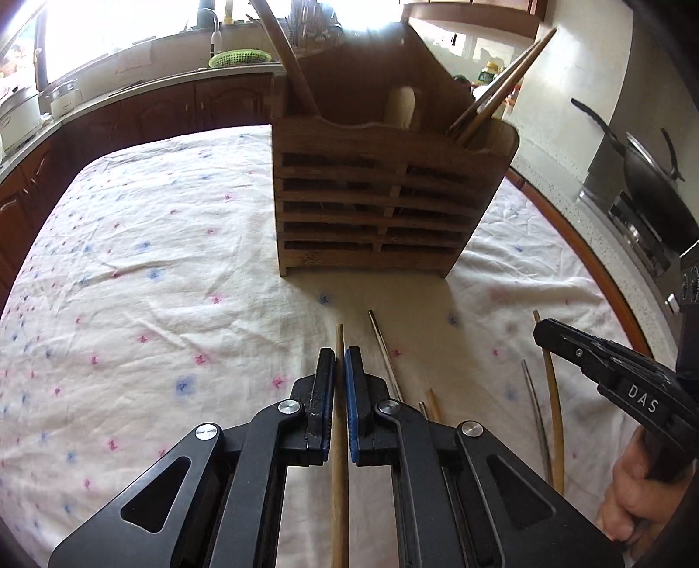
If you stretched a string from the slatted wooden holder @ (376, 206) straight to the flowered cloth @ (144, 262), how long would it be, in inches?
7.3 inches

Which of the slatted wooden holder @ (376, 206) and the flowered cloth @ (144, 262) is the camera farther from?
the flowered cloth

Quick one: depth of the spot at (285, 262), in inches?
7.3 inches

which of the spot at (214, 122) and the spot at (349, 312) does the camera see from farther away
the spot at (214, 122)

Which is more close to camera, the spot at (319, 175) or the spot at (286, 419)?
the spot at (286, 419)

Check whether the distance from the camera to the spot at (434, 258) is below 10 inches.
yes

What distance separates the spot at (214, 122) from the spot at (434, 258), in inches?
45.0 inches

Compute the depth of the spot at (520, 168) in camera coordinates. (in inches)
15.2 inches

